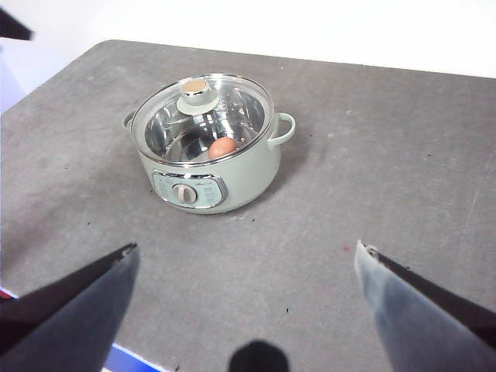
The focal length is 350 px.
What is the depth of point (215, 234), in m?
0.579
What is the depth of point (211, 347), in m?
0.462
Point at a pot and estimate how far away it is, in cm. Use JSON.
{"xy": [206, 167], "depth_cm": 50.3}
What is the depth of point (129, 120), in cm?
62.3
